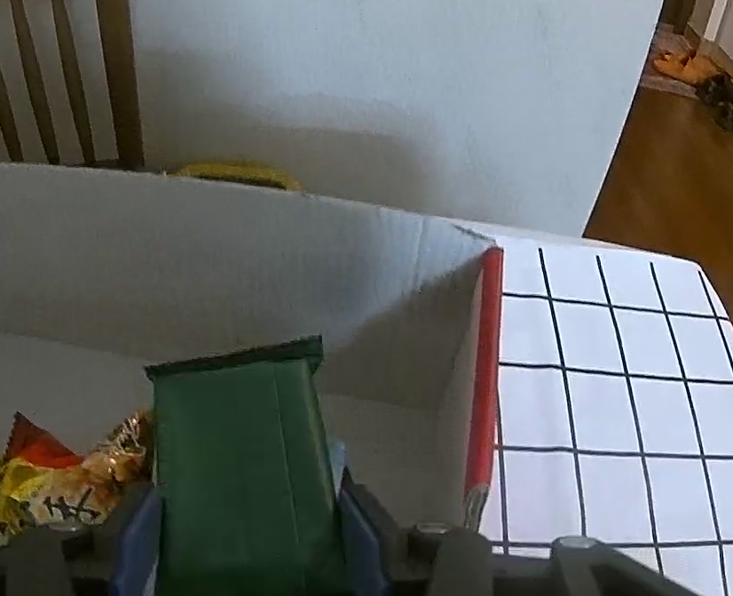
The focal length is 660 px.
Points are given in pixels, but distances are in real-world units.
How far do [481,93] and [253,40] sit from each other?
1.263ft

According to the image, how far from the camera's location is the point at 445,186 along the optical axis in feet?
4.011

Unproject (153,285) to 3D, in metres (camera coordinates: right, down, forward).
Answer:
(-0.089, -0.006, 0.267)

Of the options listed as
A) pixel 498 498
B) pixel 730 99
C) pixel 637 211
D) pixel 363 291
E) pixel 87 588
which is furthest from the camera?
pixel 730 99

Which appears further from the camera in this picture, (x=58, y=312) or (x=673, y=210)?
(x=673, y=210)

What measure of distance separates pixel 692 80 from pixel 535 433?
7.973 feet

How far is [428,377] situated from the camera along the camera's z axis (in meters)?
0.286

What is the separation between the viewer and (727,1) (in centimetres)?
229.1

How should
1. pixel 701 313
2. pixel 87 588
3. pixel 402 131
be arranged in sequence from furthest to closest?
pixel 402 131
pixel 701 313
pixel 87 588

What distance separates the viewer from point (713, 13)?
92.43 inches

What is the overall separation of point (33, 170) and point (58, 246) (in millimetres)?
39

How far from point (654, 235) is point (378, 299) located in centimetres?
161.7

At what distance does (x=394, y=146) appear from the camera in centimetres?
115.2

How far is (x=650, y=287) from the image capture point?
38.1 cm

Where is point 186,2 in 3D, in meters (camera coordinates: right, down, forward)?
(-0.258, -0.457, 0.913)

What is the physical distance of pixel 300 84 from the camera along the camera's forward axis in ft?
3.428

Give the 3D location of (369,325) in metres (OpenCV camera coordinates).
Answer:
(0.001, 0.011, 0.269)

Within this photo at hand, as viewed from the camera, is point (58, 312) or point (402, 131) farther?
point (402, 131)

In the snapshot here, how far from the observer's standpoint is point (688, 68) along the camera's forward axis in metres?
2.252

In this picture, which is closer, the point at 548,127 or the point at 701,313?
the point at 701,313

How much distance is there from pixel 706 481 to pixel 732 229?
1.737 meters

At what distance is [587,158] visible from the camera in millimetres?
1186

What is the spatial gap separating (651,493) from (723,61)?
2670 mm
